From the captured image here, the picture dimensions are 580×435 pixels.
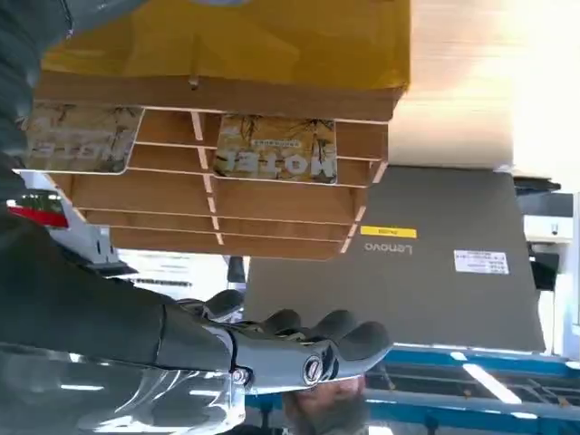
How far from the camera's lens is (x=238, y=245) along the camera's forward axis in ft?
1.091

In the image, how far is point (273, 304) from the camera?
489 mm

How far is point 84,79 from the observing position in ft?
0.707

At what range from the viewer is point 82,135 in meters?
0.205

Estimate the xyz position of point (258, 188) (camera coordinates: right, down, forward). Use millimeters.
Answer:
(-23, -22, 291)

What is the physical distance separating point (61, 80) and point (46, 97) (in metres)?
0.013

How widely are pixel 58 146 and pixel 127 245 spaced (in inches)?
6.10

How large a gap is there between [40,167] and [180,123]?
0.261 feet

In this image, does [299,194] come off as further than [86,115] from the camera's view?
Yes

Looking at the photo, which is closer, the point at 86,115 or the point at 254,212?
the point at 86,115

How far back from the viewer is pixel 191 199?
296 millimetres

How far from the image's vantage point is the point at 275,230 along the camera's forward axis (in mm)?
310

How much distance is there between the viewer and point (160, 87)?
21.3 cm

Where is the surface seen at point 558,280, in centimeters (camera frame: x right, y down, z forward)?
(233.8, 54.8, 338.0)

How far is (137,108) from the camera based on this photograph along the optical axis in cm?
21.1

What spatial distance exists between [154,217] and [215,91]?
0.484 feet
